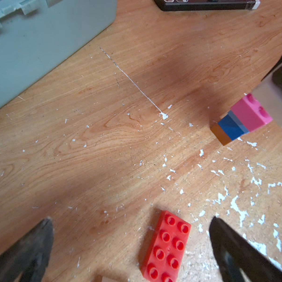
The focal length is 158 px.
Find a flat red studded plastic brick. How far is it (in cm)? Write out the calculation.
Position in the image: (166, 246)
Edges: (151, 242), (183, 256)
Size in the image = √((183 - 151)² + (256 - 242)²) = 35 px
Actual size ≈ 3.6 cm
Depth = focal length · actual size / size in the image = 158 · 3.6 / 35 = 16.3 cm
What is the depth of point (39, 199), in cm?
18.8
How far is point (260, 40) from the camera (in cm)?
36.8
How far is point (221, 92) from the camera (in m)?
0.289
